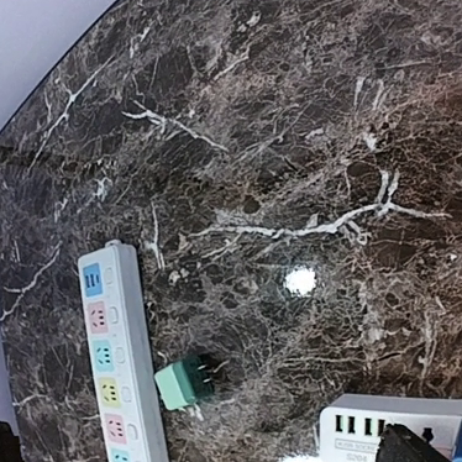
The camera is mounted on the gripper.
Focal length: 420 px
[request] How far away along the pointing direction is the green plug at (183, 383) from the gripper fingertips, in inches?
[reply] Around 8.3 inches.
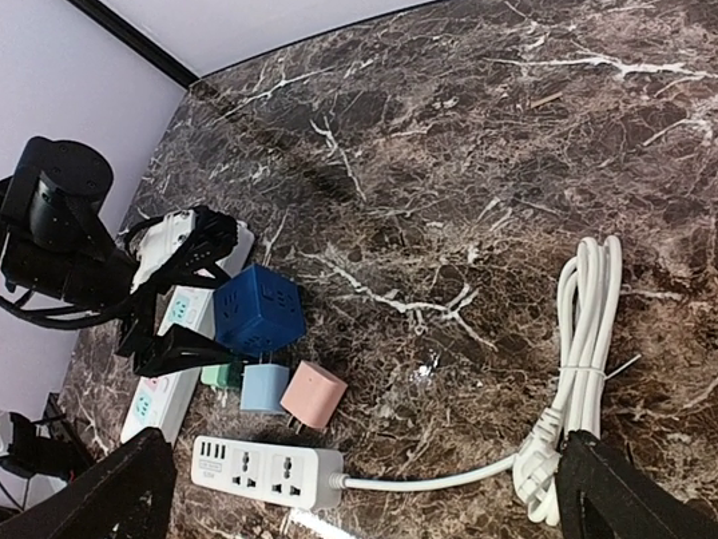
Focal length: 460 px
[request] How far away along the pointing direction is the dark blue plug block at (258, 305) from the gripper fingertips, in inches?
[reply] Around 9.8 inches.
